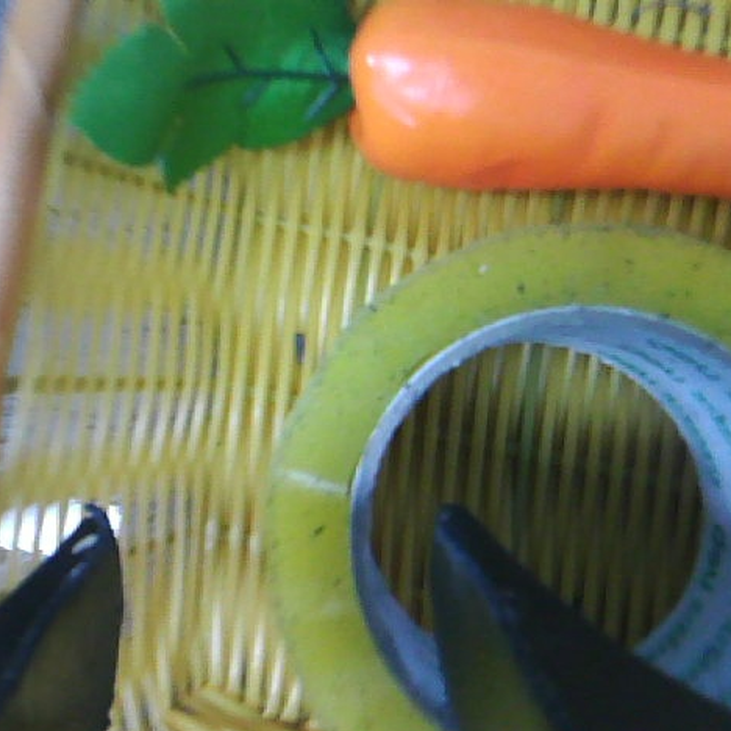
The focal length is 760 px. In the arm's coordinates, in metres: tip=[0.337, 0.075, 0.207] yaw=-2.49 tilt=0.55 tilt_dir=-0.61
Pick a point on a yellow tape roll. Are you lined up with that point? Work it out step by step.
Yellow tape roll: at (650, 300)
Going straight down, the gripper lands at: (295, 550)
Error right in the image ≈ 0.066 m
Error up in the image ≈ 0.042 m
Image right, in the arm's axes = (cos(yaw), sin(yaw)) = (cos(-2.49), sin(-2.49)) = (-0.795, -0.606)
Image up, in the arm's axes = (-sin(yaw), cos(yaw)) = (0.606, -0.795)
Move = error right × image right + error up × image up = 0.066 × (-0.795, -0.606) + 0.042 × (0.606, -0.795) = (-0.027, -0.073) m
New position = tip + move = (0.337, 0.075) + (-0.027, -0.073) = (0.310, 0.002) m
Length of the move = √((-0.027)² + (-0.073)²) = 0.078 m
Lined up (within 0.02 m)? 0.078 ≥ 0.02, so no
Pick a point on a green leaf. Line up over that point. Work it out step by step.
Green leaf: at (247, 74)
Going straight down, the gripper lands at: (295, 550)
Error right in the image ≈ -0.009 m
Error up in the image ≈ 0.104 m
Image right, in the arm's axes = (cos(yaw), sin(yaw)) = (cos(-2.49), sin(-2.49)) = (-0.795, -0.606)
Image up, in the arm's axes = (-sin(yaw), cos(yaw)) = (0.606, -0.795)
Move = error right × image right + error up × image up = -0.009 × (-0.795, -0.606) + 0.104 × (0.606, -0.795) = (0.070, -0.077) m
New position = tip + move = (0.337, 0.075) + (0.070, -0.077) = (0.407, -0.002) m
Length of the move = √(0.070² + (-0.077)²) = 0.104 m
Lined up before the move (within 0.02 m)? 0.104 ≥ 0.02, so no
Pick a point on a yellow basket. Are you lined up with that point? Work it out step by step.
Yellow basket: at (139, 331)
Going straight down, the gripper lands at: (295, 550)
Error right in the image ≈ -0.038 m
Error up in the image ≈ 0.048 m
Image right, in the arm's axes = (cos(yaw), sin(yaw)) = (cos(-2.49), sin(-2.49)) = (-0.795, -0.606)
Image up, in the arm's axes = (-sin(yaw), cos(yaw)) = (0.606, -0.795)
Move = error right × image right + error up × image up = -0.038 × (-0.795, -0.606) + 0.048 × (0.606, -0.795) = (0.059, -0.015) m
New position = tip + move = (0.337, 0.075) + (0.059, -0.015) = (0.396, 0.060) m
Length of the move = √(0.059² + (-0.015)²) = 0.061 m
Lined up (within 0.02 m)? 0.061 ≥ 0.02, so no
